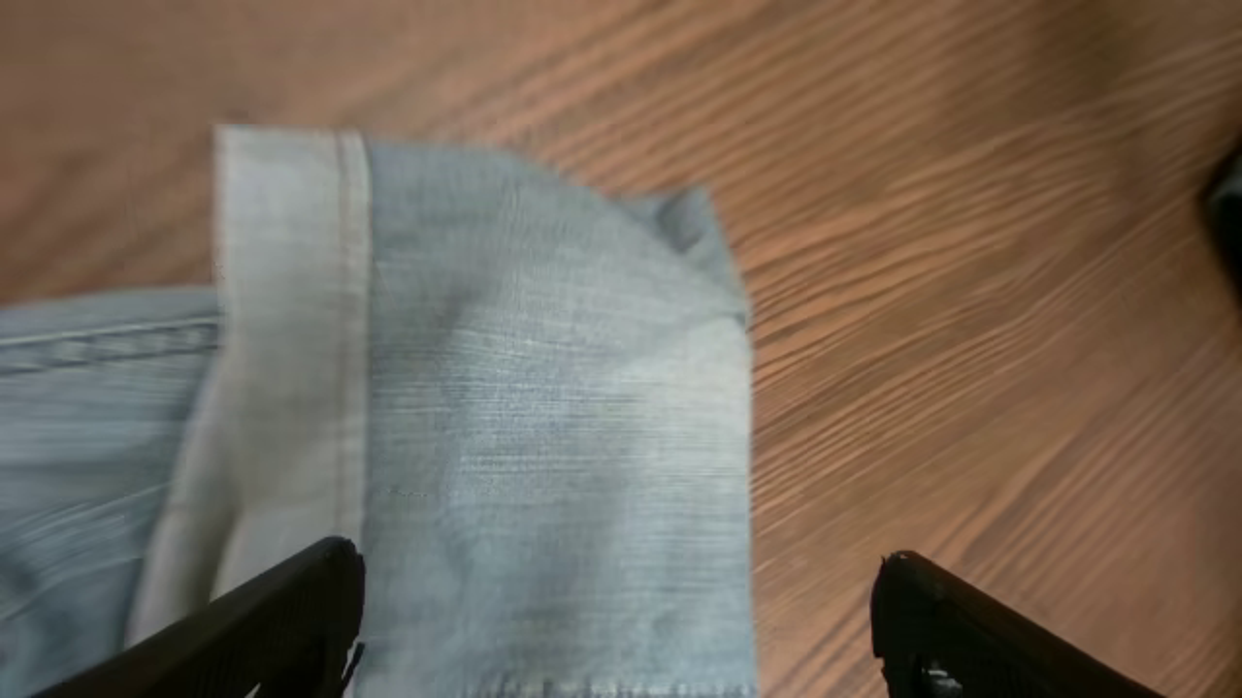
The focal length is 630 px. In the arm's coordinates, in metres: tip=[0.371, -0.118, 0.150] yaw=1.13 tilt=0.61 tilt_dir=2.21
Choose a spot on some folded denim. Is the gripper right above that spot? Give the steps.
Folded denim: pixel (546, 427)
Spot straight below the gripper: (511, 484)
Error right in the image ≈ 0.010 m
Error up in the image ≈ 0.018 m
Image right, in the arm's axes = (cos(yaw), sin(yaw)) = (cos(1.13), sin(1.13)) = (0.427, 0.904)
Image up, in the arm's axes = (-sin(yaw), cos(yaw)) = (-0.904, 0.427)
Move = error right × image right + error up × image up = 0.010 × (0.427, 0.904) + 0.018 × (-0.904, 0.427) = (-0.012, 0.017) m
Target = tip + move = (0.371, -0.118) + (-0.012, 0.017) = (0.359, -0.101) m
Distance to move = √((-0.012)² + 0.017²) = 0.021 m
Lined up (within 0.02 m)? 0.021 ≥ 0.02, so no
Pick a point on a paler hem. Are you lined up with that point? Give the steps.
Paler hem: pixel (294, 313)
Spot straight below the gripper: (511, 484)
Error right in the image ≈ -0.062 m
Error up in the image ≈ 0.048 m
Image right, in the arm's axes = (cos(yaw), sin(yaw)) = (cos(1.13), sin(1.13)) = (0.427, 0.904)
Image up, in the arm's axes = (-sin(yaw), cos(yaw)) = (-0.904, 0.427)
Move = error right × image right + error up × image up = -0.062 × (0.427, 0.904) + 0.048 × (-0.904, 0.427) = (-0.070, -0.036) m
Target = tip + move = (0.371, -0.118) + (-0.070, -0.036) = (0.301, -0.154) m
Distance to move = √((-0.070)² + (-0.036)²) = 0.079 m
Lined up (within 0.02 m)? 0.079 ≥ 0.02, so no
